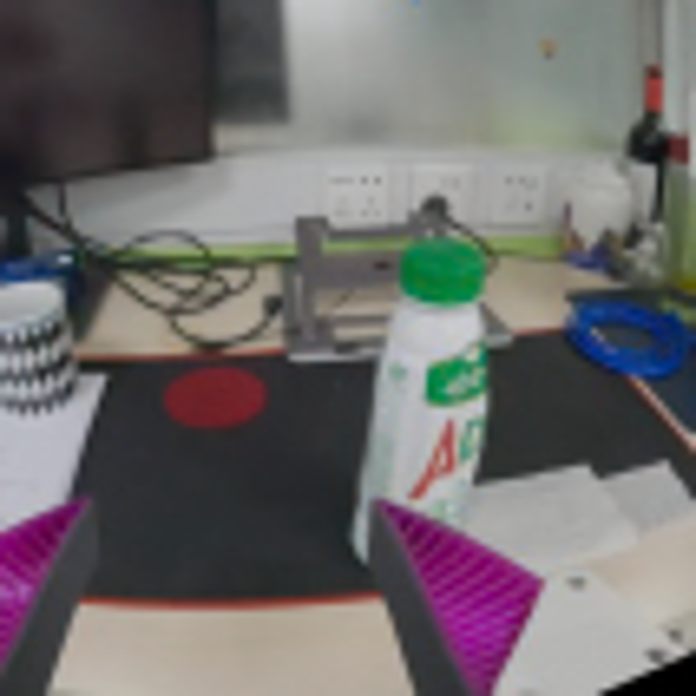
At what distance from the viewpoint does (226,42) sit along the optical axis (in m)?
0.620

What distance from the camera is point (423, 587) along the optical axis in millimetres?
110

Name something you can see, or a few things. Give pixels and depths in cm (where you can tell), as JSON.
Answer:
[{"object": "striped cup", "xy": [22, 351], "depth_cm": 39.3}, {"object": "clear bottle", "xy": [430, 384]}, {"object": "dark mat", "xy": [226, 502], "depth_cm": 39.2}, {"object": "cluttered worktop", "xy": [692, 548]}]

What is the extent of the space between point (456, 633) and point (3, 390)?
1.453 feet

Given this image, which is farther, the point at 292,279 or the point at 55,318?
the point at 292,279

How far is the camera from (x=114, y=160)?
0.579 meters

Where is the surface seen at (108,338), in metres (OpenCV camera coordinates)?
(-0.254, -0.007, 0.577)

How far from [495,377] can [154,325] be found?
1.202 ft

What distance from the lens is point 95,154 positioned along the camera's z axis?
0.564 m

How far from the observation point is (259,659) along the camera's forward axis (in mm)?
287

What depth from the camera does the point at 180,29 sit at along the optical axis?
1.765ft

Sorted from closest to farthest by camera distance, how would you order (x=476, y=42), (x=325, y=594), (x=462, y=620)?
1. (x=462, y=620)
2. (x=325, y=594)
3. (x=476, y=42)

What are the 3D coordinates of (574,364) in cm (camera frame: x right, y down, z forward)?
(23.3, 2.2, 55.3)

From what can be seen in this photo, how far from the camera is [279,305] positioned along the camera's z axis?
2.148ft

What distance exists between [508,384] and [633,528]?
19.8cm

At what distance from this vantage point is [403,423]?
0.282 meters

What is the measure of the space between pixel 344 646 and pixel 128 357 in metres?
0.368

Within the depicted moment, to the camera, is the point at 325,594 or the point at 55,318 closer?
the point at 325,594
